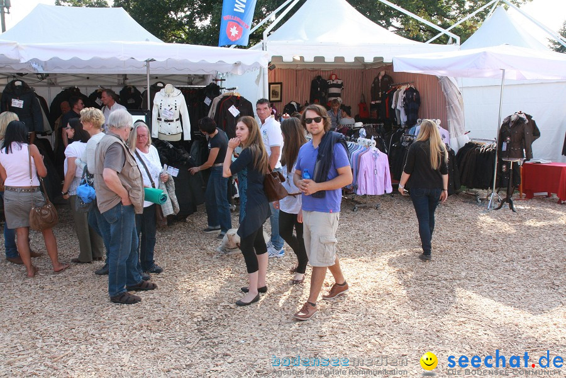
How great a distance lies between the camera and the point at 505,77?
7.85 meters

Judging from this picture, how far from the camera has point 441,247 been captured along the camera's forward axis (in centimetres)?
554

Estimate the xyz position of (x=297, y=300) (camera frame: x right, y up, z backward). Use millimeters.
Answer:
(126, -946, -3961)

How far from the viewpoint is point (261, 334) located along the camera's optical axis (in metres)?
3.37

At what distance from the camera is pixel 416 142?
194 inches

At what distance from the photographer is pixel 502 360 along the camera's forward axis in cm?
301

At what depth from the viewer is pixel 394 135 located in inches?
335

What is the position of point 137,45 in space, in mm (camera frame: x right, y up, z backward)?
(-1702, 1673, -5434)

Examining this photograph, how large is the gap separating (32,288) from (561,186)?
809 cm

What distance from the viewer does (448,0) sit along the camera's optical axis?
20266 millimetres

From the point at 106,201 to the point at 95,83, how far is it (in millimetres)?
6585

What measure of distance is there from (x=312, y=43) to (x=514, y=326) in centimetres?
567

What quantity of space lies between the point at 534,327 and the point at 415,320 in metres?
0.87

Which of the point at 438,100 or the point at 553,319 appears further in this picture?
the point at 438,100

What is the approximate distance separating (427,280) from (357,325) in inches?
50.6

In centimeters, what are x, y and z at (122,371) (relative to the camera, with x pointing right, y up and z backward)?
(-100, -113, -289)

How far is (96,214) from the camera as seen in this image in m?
3.86

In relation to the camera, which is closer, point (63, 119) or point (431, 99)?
point (63, 119)

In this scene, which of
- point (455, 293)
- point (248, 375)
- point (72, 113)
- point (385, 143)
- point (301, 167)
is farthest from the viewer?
point (385, 143)

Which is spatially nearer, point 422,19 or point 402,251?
point 402,251

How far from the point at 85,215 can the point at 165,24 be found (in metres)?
17.1

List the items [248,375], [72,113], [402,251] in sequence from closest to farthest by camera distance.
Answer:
[248,375] < [402,251] < [72,113]

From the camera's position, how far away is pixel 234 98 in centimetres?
738
